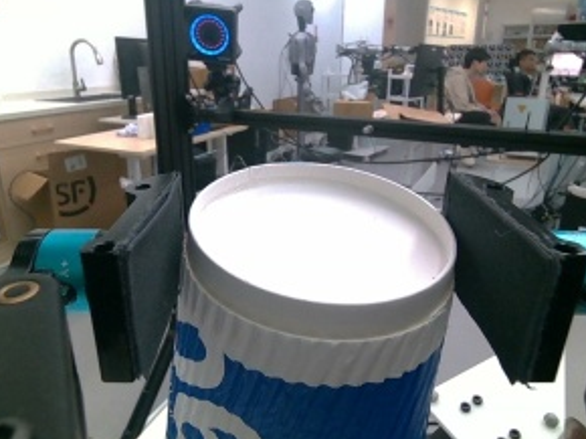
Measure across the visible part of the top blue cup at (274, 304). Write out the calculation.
Physical span ≈ 5.3 cm
Edge pixels: (178, 298), (448, 317)
Span in the image = √((448 - 178)² + (317 - 298)²) = 271 px
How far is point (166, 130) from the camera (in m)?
1.238
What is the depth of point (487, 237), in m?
0.087
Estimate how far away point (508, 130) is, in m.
0.863
